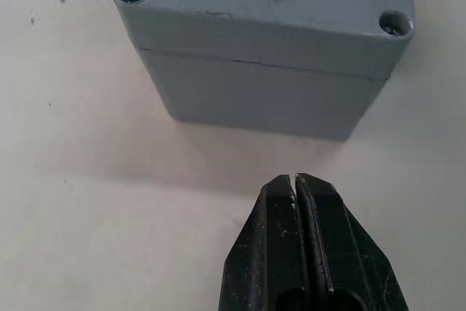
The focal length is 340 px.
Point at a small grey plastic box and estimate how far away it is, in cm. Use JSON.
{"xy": [271, 41], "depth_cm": 8.6}
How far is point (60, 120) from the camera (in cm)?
12.6
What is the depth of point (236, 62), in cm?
9.4
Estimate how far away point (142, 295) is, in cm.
10.8
